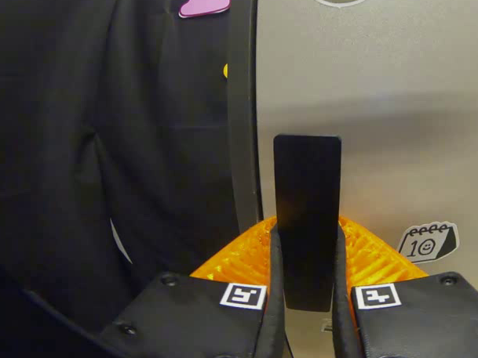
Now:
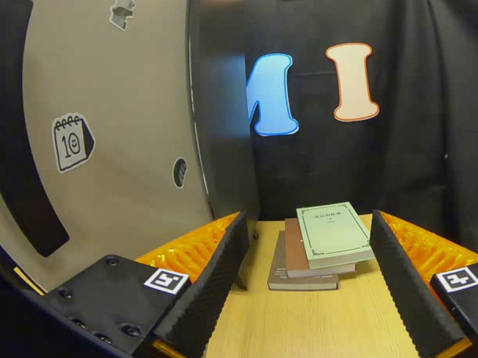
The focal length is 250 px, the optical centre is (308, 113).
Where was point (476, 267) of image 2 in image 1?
on the gripper
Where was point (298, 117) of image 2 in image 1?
hidden
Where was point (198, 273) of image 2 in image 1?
on the gripper
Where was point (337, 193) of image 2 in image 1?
hidden
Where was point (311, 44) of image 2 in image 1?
hidden
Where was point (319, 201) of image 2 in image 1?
hidden
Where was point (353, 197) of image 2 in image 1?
hidden
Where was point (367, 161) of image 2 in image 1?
out of view
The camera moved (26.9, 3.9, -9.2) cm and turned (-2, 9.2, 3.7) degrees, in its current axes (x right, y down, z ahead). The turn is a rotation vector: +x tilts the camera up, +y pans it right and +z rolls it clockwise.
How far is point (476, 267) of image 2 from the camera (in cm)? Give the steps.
In image 1: it moves with the camera, so can't triangulate
Depth ≈ 6.1 cm
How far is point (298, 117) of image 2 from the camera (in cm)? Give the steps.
In image 1: hidden, so can't triangulate
Depth ≈ 78.8 cm
